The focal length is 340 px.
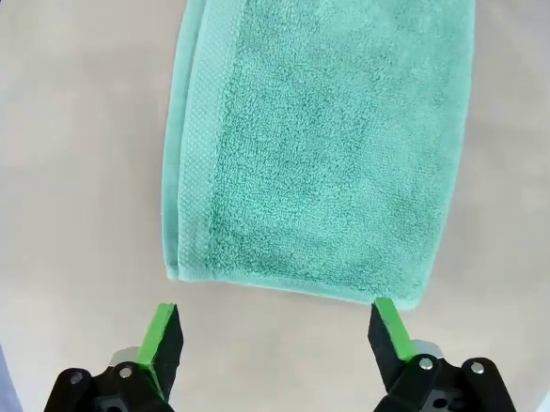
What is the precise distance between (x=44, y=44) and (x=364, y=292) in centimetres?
27.6

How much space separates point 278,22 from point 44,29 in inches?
6.44

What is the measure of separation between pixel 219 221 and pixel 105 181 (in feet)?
0.263

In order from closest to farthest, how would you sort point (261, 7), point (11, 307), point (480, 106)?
point (261, 7) < point (480, 106) < point (11, 307)

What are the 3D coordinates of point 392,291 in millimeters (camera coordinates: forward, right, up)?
(210, 77, -56)

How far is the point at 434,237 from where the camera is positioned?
202 mm

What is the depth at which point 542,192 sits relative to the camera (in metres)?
0.209

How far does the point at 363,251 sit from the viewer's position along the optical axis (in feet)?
0.666

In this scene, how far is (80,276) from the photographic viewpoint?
0.214m

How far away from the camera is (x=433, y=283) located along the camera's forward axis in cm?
22.2

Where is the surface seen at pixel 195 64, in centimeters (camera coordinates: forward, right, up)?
(18.2, -4.6, 8.2)

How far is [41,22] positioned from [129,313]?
22.1cm

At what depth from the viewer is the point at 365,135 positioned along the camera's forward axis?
187 millimetres

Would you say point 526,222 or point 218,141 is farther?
point 526,222

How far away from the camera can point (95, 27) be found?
0.178 m

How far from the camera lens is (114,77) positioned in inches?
7.34

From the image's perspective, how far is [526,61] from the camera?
187 millimetres

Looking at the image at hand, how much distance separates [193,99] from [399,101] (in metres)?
0.118

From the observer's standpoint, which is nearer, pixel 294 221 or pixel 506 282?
pixel 294 221

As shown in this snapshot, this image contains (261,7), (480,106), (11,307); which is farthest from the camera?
(11,307)

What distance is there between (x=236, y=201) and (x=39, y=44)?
18.0 cm

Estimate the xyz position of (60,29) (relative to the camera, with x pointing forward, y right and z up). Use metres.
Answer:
(0.177, -0.145, 0.121)

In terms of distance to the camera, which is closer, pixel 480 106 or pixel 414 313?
pixel 480 106
